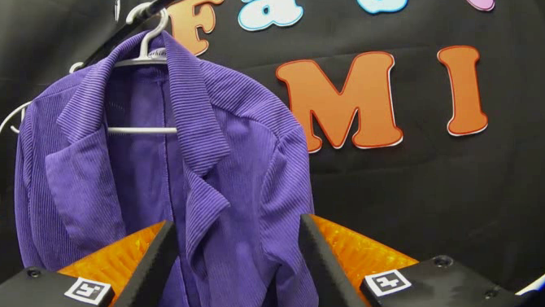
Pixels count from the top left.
Estimate the depth separation of point [299, 17] relative to point [129, 66]. Answer in a sentence. -> Point [299, 17] is 51.6cm farther back.
Please report the distance between the lens and point [184, 300]. Answer in a sentence. -> I'd say 33.2cm.
Who's farther from the camera here, point [124, 223] or point [389, 156]? Answer in a sentence. -> My answer is point [389, 156].
Is point [296, 160] farther from the camera than point [174, 24]? True or false? -> false
How far is it from point [299, 17] over to point [296, 160]? Tell me briefly. -> Approximately 74.6cm.
